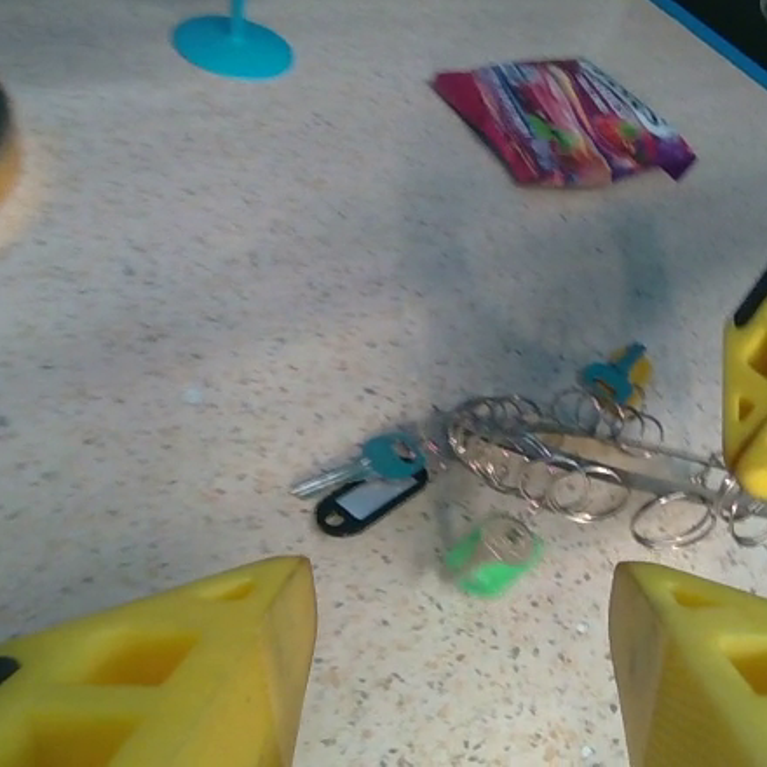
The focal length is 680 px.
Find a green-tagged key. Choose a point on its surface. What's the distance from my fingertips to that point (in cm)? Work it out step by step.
Where the fingertips would meet: pixel (462, 597), depth ≈ 9.3 cm
Green-tagged key: pixel (490, 558), depth ≈ 25.2 cm
Forward = object depth - fingertip depth = 25.2 - 9.3 = 15.9 cm
Right of the fingertips ≈ 1.3 cm
Down from the fingertips ≈ 4.4 cm
Distance = sqrt(forward^2 + right^2 + down^2) = sqrt(15.9^2 + 1.3^2 + 4.4^2) = 16.5 cm
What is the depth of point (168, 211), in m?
0.33
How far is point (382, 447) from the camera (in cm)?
27.7
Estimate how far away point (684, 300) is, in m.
0.41
